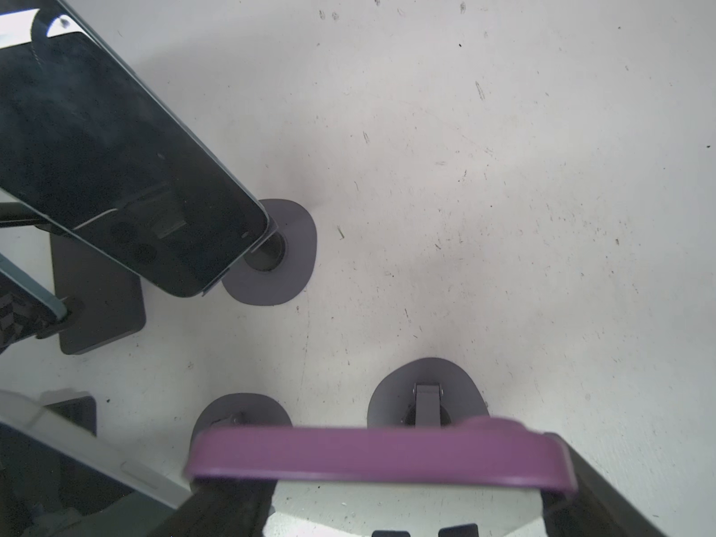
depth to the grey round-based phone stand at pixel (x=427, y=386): 20.1 centimetres.
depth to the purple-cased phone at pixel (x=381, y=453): 5.5 centimetres.
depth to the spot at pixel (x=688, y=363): 16.5 centimetres.
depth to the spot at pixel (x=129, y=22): 35.5 centimetres.
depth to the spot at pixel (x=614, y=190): 19.8 centimetres.
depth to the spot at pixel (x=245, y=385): 23.9 centimetres.
